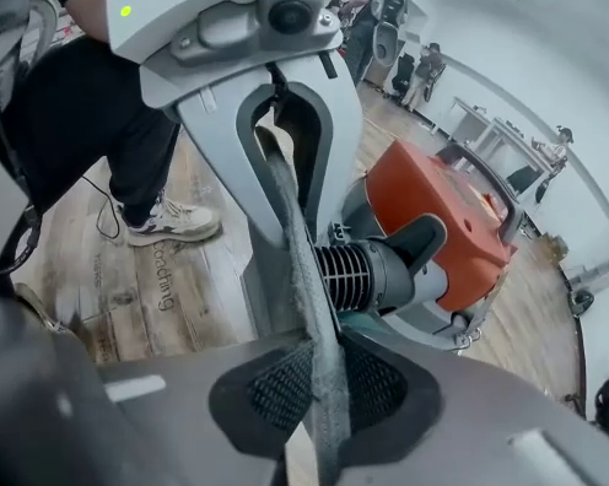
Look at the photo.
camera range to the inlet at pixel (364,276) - 126 mm
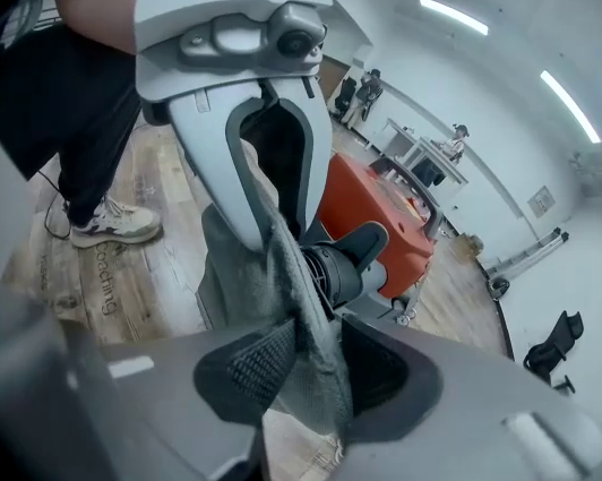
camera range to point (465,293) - 1383 mm
